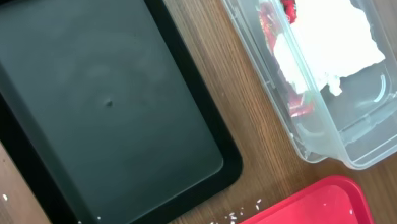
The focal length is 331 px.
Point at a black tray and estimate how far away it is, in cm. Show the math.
Pixel: (88, 99)
Edges: (0, 139), (177, 32)
Span in pixels = √((177 - 0)² + (139 - 32)²) = 207 px
True span ≈ 20.3 cm
Depth = focal length · true span / span in pixels = 331 · 20.3 / 207 = 32.5 cm
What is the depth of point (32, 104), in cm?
32.3
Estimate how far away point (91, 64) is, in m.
0.339
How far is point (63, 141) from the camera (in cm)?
33.2
